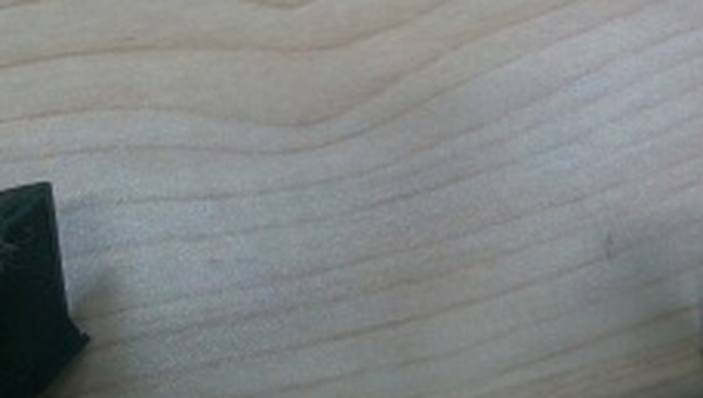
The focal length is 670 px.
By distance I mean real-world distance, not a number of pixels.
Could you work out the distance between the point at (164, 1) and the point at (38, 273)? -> 6.2cm
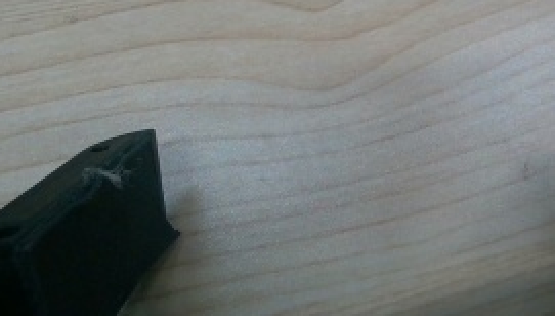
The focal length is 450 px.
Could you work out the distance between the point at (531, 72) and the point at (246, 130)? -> 7.3cm
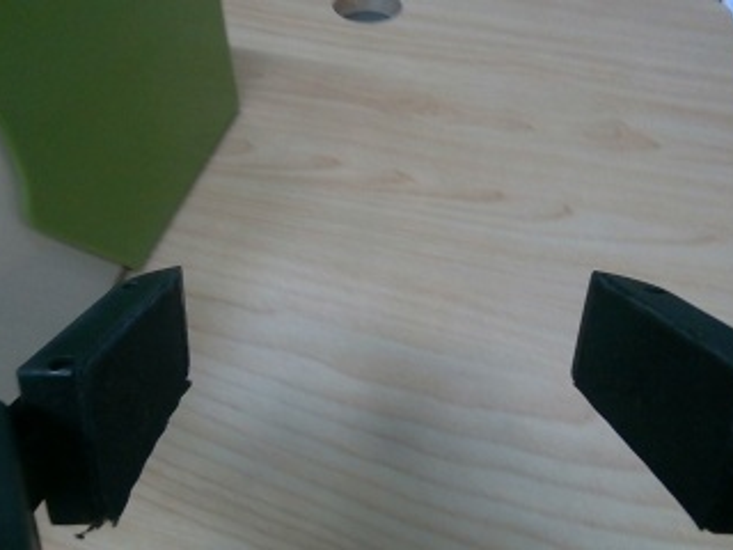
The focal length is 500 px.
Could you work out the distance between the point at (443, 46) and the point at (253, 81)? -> 12.8cm
